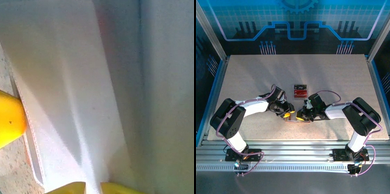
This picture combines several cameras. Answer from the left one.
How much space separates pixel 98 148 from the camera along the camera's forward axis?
9.0 centimetres

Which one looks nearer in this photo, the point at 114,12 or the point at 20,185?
the point at 114,12

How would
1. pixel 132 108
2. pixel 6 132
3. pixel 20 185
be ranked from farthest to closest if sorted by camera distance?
pixel 20 185
pixel 6 132
pixel 132 108

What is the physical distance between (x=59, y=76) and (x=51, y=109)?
17 mm

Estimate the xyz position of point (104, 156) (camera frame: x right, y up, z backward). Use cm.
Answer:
(0.2, -1.9, -8.9)

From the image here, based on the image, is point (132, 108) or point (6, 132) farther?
point (6, 132)

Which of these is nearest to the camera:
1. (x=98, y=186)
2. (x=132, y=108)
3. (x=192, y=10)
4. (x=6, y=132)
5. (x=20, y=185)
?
(x=192, y=10)

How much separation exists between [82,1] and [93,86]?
0.079 ft

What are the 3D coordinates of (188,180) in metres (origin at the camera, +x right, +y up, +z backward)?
(0.022, -0.020, -0.067)

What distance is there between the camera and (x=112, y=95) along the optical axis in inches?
3.03

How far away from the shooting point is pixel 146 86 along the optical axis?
6.7 centimetres

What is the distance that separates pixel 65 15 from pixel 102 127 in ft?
0.115

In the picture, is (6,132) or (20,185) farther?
(20,185)

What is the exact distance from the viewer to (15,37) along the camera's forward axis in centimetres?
10.4

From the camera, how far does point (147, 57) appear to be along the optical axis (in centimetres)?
6.4

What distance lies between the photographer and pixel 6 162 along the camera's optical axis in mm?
237

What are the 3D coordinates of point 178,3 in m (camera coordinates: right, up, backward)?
(0.016, 0.018, -0.053)

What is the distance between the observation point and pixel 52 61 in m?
0.092

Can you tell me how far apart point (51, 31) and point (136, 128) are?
0.040 m

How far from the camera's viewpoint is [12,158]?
0.710ft

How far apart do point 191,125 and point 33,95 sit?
6.9cm

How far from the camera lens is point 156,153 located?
0.072 metres

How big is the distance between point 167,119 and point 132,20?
0.98 inches
